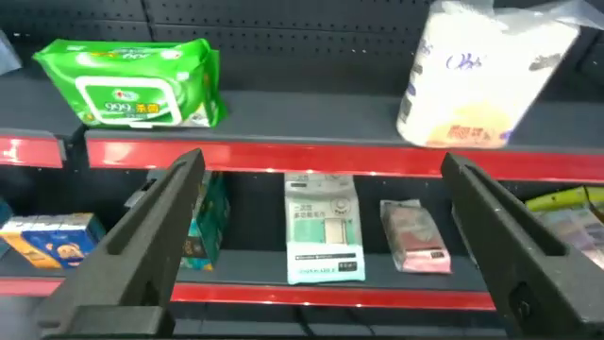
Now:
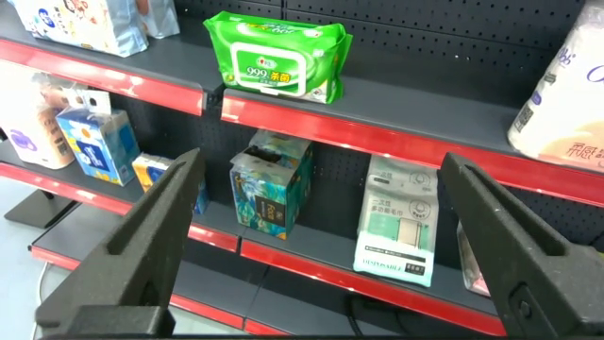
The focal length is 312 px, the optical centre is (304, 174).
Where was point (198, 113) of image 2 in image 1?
[58, 165]
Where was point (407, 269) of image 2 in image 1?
[340, 268]
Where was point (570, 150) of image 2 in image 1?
[450, 133]
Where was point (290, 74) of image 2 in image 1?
[157, 103]
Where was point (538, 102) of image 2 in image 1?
[413, 93]
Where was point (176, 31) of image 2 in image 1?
[16, 66]
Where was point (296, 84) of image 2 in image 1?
[169, 113]
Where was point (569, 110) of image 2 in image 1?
[440, 98]
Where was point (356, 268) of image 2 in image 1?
[291, 281]
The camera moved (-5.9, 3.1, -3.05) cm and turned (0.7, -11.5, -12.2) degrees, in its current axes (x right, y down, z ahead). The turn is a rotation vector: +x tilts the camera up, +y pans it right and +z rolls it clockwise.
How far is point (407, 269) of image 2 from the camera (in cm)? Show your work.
In image 1: (340, 268)
Lens distortion: small
With the camera's turn undone = (340, 268) rotated by (-0.7, 11.5, 12.2) degrees = (383, 288)
Parallax in x = 383 - 407 = -24 px
Pixels from centre = 383 - 304 = 79 px
Depth = (focal length * move right - pixels from centre * move ahead) / parallax = (312 * (-5.9) - 79 * (-3.05)) / (-24) = (-1840.8 - (-240.95)) / (-24) = -1599.85 / (-24) = 66.7 cm
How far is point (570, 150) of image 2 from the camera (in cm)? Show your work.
In image 1: (450, 133)
Lens distortion: small
With the camera's turn undone = (450, 133) rotated by (-0.7, 11.5, 12.2) degrees = (541, 175)
Parallax in x = 541 - 570 = -29 px
Pixels from centre = 541 - 304 = 237 px
Depth = (focal length * move right - pixels from centre * move ahead) / parallax = (312 * (-5.9) - 237 * (-3.05)) / (-29) = (-1840.8 - (-722.85)) / (-29) = -1117.95 / (-29) = 38.6 cm
